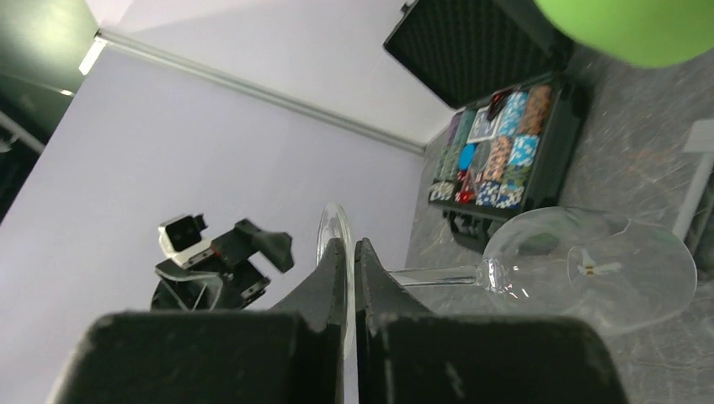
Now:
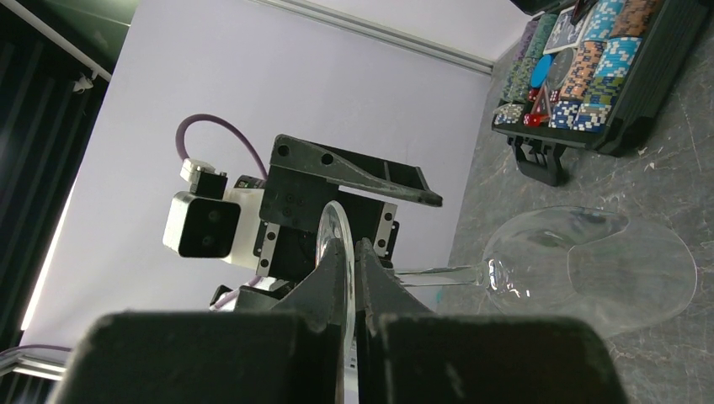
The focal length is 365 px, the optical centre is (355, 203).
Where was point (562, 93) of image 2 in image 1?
[485, 176]
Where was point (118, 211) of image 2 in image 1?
[35, 288]
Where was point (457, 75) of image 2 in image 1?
[394, 155]
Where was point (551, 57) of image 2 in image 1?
[473, 146]
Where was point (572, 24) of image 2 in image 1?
[488, 121]
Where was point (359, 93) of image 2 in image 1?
[306, 168]
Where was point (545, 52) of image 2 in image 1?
[468, 141]
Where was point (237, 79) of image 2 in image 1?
[185, 152]
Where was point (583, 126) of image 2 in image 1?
[503, 204]
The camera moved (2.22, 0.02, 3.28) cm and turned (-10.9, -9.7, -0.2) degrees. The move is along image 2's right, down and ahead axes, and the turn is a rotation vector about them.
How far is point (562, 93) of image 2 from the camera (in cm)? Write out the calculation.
In image 1: (485, 176)
Lens distortion: small
Corrected for the turn = (485, 176) rotated by (10.9, 9.7, 0.2) degrees = (566, 99)
Parallax in y = 99 - 93 = 6 px, too small to triangulate
Depth by eye ≈ 46.0 cm
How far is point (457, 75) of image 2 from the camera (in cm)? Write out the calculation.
In image 1: (394, 155)
Lens distortion: small
Corrected for the turn = (394, 155) rotated by (10.9, 9.7, 0.2) degrees = (462, 79)
Parallax in x = 462 - 457 = 5 px, too small to triangulate
Depth by eye ≈ 99.8 cm
